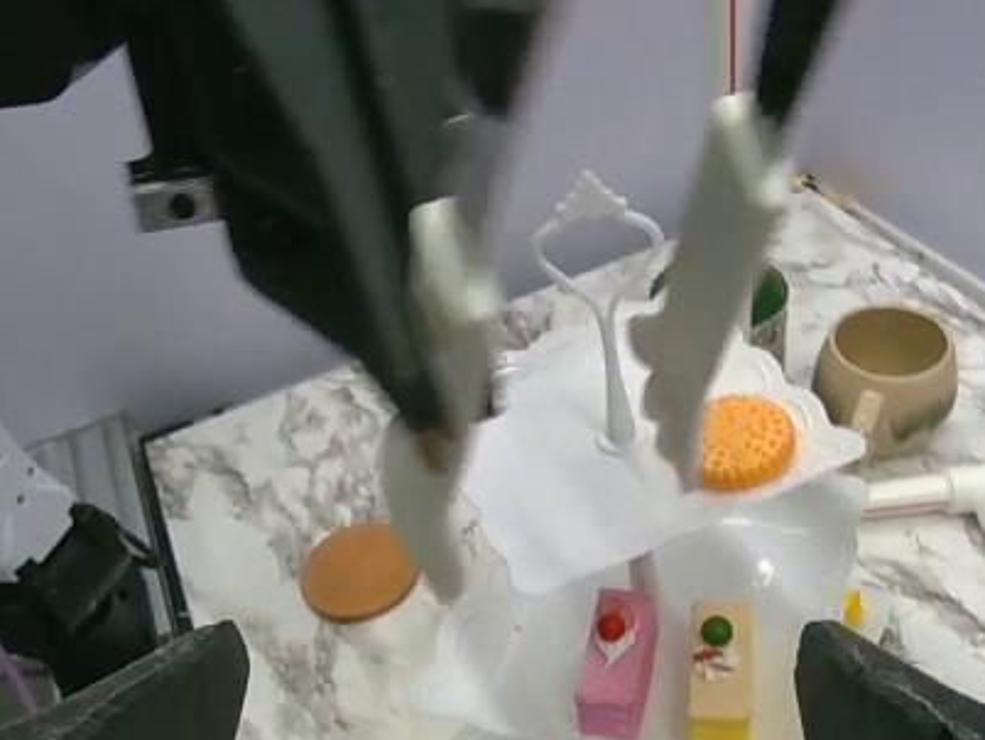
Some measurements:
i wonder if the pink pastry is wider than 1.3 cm Yes
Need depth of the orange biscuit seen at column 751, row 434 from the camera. 38.5 cm
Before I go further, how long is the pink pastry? 7.0 cm
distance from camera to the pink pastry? 44.3 cm
